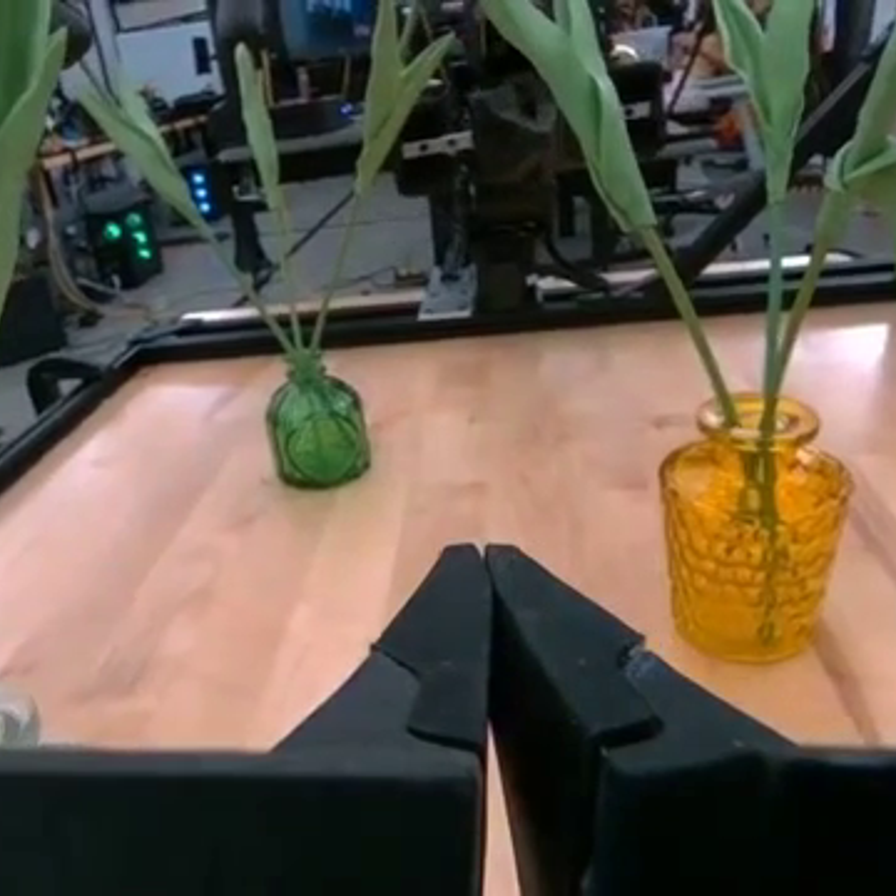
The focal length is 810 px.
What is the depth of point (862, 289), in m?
0.71
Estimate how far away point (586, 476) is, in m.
0.50
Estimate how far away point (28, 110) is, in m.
0.15
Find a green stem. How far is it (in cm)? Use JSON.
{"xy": [645, 237], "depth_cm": 29.5}
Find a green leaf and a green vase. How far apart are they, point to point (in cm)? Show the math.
Green leaf: pixel (889, 182), depth ≈ 24.1 cm
Green vase: pixel (314, 409), depth ≈ 52.1 cm
Gap across the image ≈ 21.1 cm
Depth gap = 52.1 - 24.1 = 28.0 cm
Distance = √(gap across the image² + depth gap²) = √(21.1² + 28.0²) = 35.1 cm
